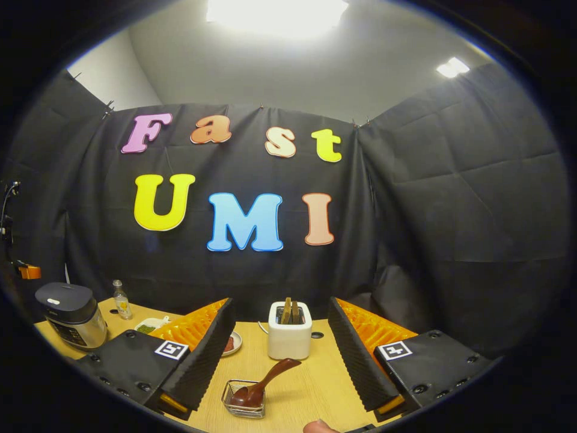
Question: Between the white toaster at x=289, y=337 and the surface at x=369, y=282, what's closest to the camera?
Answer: the white toaster at x=289, y=337

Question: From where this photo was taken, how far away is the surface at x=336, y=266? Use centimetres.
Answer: 101.4 cm

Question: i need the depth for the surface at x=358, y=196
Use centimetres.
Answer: 108.7 cm

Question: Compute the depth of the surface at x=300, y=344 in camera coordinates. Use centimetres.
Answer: 43.2 cm

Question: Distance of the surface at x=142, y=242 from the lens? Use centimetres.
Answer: 75.0 cm

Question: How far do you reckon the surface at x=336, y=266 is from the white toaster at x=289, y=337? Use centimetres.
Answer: 64.2 cm

